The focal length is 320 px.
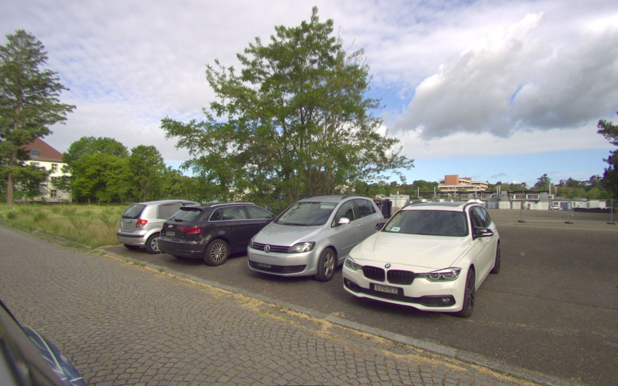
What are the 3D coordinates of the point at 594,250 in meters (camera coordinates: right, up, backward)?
(8.09, -1.60, -8.97)

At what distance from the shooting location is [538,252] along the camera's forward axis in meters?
8.56

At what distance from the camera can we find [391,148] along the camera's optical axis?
649 inches

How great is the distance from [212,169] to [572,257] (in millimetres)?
11675

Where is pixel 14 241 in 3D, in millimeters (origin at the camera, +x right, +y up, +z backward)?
(-10928, -1829, -12117)

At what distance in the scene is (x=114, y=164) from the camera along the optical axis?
6644 centimetres

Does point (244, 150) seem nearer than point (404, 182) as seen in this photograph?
Yes

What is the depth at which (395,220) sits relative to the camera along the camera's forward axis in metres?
6.00

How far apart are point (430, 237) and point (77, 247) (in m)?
11.2

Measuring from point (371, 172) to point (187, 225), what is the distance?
14.8 m

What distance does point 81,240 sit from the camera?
11.6 m

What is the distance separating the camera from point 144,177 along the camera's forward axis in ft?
193

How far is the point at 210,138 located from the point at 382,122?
8.59 metres

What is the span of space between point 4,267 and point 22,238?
26.2 feet

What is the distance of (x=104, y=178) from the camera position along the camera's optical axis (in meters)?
65.5

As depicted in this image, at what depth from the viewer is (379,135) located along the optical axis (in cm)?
1839

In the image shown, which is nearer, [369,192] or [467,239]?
[467,239]

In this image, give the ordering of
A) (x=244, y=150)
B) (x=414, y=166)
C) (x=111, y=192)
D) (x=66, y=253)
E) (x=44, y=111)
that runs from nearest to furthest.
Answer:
1. (x=66, y=253)
2. (x=244, y=150)
3. (x=414, y=166)
4. (x=44, y=111)
5. (x=111, y=192)

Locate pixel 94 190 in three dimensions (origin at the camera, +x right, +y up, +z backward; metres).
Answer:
(-45.56, 0.29, -69.70)

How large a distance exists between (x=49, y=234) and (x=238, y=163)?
346 inches

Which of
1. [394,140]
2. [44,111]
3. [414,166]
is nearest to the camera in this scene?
[414,166]

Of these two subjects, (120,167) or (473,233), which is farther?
(120,167)

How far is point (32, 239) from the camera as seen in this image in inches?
512
